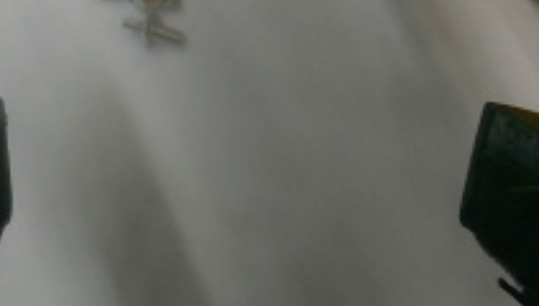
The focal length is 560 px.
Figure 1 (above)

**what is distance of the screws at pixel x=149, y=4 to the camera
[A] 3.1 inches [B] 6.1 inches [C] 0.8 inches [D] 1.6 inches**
[B] 6.1 inches

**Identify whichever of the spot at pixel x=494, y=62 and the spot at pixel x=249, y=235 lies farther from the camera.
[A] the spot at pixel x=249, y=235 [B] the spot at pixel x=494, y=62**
[B] the spot at pixel x=494, y=62

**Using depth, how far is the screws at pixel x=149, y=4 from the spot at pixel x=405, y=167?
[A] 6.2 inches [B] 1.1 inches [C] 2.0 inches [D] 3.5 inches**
[D] 3.5 inches

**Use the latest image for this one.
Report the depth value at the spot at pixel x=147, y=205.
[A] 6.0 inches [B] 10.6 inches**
[A] 6.0 inches

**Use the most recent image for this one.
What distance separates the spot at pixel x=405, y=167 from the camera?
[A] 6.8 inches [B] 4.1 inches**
[A] 6.8 inches

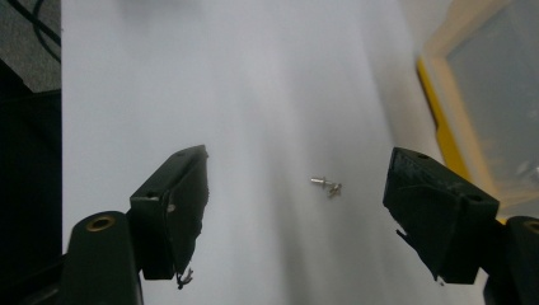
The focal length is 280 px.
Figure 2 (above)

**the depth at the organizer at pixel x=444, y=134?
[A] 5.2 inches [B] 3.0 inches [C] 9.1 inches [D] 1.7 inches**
[C] 9.1 inches

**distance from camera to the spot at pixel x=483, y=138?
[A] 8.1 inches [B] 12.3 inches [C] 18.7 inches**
[A] 8.1 inches

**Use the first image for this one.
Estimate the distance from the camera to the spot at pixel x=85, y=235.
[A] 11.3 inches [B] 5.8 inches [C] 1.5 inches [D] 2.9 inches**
[B] 5.8 inches

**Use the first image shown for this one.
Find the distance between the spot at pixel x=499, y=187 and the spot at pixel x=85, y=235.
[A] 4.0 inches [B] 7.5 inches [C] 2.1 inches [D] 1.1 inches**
[A] 4.0 inches

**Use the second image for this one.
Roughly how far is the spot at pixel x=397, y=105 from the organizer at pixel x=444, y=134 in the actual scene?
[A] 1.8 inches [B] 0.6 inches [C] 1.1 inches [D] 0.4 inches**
[A] 1.8 inches

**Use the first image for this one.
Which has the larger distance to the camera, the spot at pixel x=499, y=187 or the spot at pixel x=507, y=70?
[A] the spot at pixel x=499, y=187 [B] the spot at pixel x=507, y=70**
[B] the spot at pixel x=507, y=70

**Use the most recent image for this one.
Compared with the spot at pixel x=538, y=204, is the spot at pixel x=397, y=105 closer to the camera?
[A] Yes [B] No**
[B] No

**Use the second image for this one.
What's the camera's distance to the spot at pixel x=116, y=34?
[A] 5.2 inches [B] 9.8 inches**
[B] 9.8 inches

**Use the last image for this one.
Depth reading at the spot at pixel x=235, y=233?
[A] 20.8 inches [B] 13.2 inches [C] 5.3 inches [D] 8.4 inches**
[D] 8.4 inches

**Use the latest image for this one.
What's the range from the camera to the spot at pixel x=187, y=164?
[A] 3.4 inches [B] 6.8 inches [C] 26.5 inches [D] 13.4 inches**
[A] 3.4 inches

